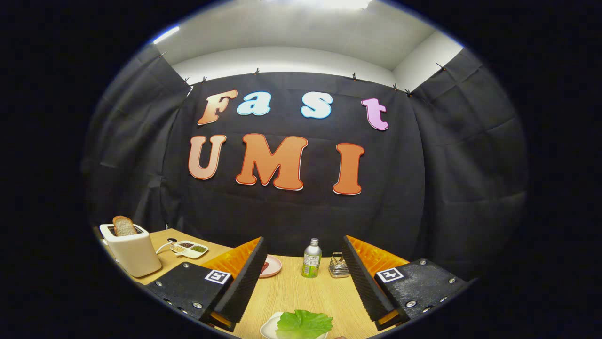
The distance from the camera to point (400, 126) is 33 in.
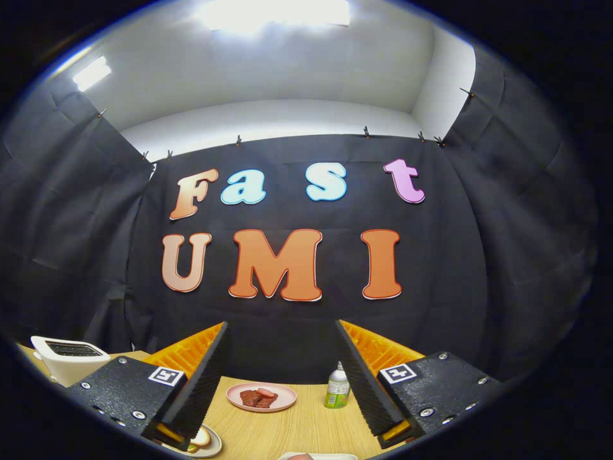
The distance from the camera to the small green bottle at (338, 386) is 14 in.
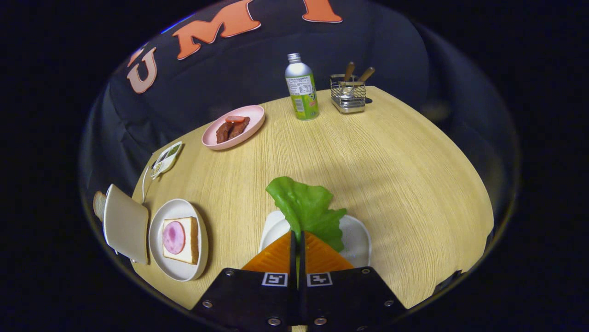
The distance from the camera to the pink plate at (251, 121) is 17 in.
